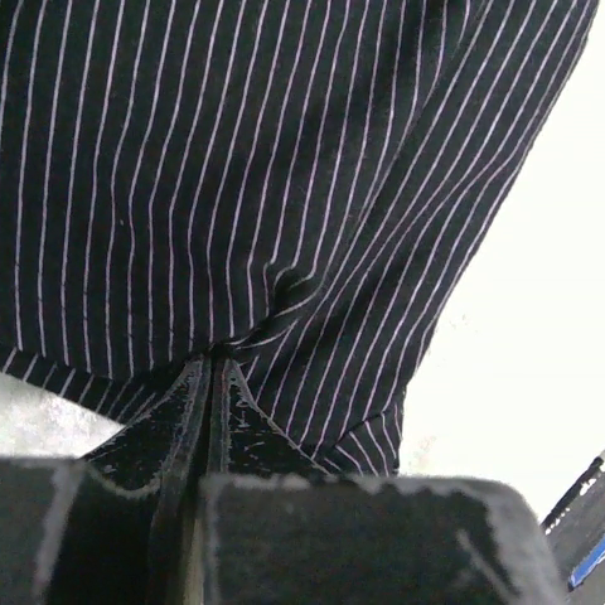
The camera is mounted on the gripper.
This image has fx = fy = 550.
Q: I need to center on the cloth at (93, 188). Shift left or right?
A: left
Q: Estimate depth: the cloth at (93, 188).
A: about 0.125 metres
